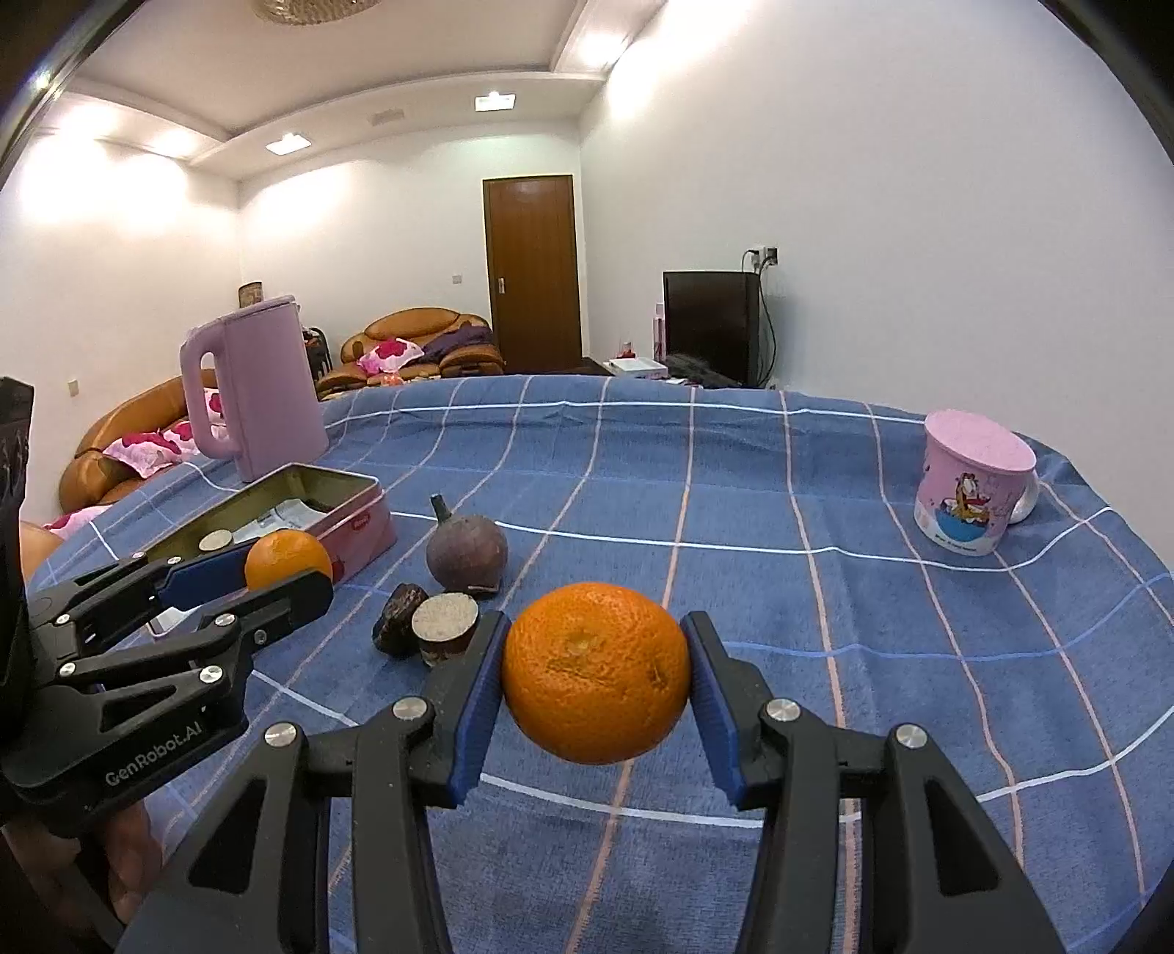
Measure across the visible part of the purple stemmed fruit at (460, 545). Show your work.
Physical span ≈ 4.7 cm
Endpoints: (427, 542), (508, 550)
Span in pixels = sqrt((508 - 427)^2 + (550 - 542)^2) = 81 px
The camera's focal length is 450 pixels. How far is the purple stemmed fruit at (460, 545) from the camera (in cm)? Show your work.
Depth = focal length * physical span / span in pixels = 450 * 4.7 / 81 = 26.1 cm
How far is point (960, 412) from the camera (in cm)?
28.2
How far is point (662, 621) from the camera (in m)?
0.102
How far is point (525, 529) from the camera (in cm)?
32.2
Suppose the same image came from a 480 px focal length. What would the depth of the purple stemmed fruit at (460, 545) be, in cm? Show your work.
Depth = focal length * physical span / span in pixels = 480 * 4.7 / 81 = 27.9 cm
